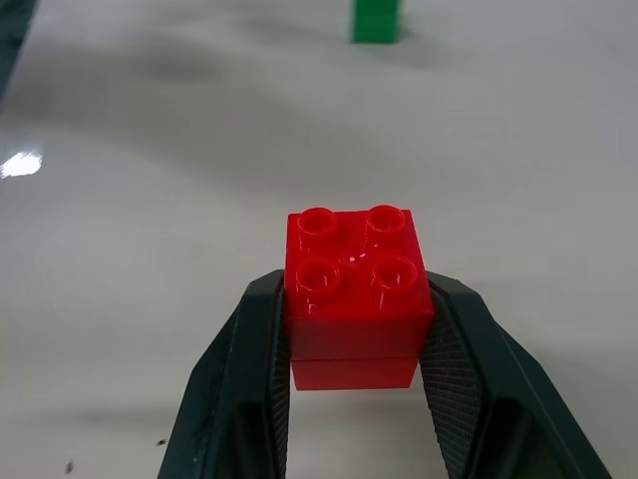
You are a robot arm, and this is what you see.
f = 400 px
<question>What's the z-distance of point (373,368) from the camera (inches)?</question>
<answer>3.6 in</answer>
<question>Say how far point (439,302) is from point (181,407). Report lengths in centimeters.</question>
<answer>4.9 cm</answer>
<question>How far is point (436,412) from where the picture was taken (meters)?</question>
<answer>0.079 m</answer>
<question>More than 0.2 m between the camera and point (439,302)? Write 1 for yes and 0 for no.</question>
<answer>0</answer>
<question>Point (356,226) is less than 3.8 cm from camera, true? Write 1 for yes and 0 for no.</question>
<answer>0</answer>
